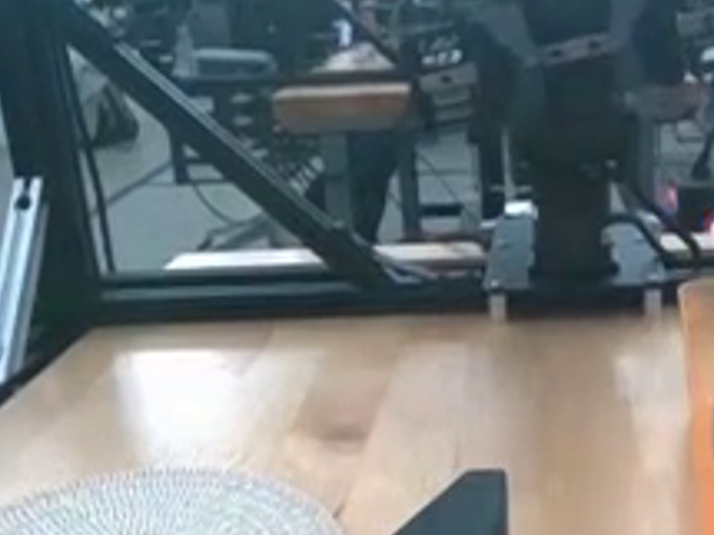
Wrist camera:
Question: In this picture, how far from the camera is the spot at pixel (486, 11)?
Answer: 59.5 centimeters.

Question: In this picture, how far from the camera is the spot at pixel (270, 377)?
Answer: 65.7 centimeters.

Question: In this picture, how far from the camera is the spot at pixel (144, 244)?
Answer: 91.5 centimeters.

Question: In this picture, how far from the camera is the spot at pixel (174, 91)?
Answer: 76.8 centimeters.

